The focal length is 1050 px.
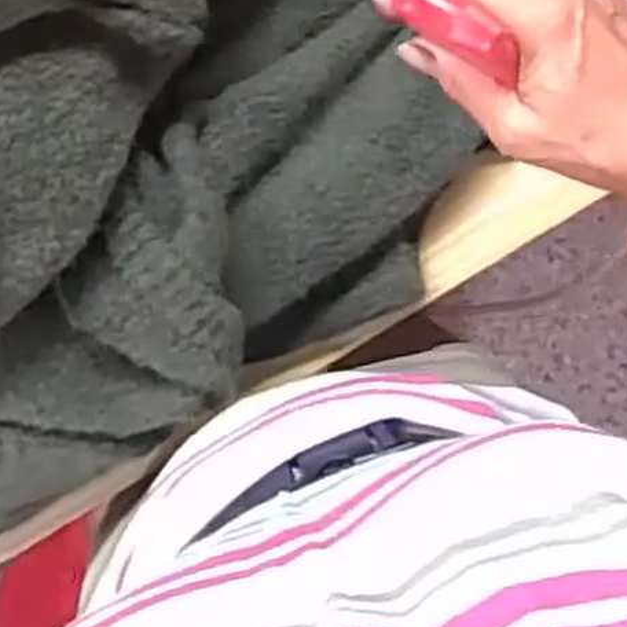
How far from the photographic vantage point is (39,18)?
476 mm

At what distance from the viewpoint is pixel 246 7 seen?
2.025 feet

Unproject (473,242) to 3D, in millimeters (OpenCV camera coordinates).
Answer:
(105, -47, 676)

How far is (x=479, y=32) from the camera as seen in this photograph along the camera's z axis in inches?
14.48

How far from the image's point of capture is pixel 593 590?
28.9 cm

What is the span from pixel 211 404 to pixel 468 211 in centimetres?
20.8

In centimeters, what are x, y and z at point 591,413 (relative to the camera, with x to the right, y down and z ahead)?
(38.6, 13.5, 144.5)

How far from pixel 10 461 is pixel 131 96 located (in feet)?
0.68

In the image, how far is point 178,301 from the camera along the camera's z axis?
54.7 cm

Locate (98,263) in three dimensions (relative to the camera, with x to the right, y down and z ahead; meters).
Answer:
(-0.113, -0.028, 0.562)

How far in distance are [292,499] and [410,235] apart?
0.28m

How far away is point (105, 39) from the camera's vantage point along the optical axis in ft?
1.64

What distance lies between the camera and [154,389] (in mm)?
592

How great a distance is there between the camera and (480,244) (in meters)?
0.68

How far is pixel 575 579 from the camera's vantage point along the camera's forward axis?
292 millimetres

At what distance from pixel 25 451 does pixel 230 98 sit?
0.726ft
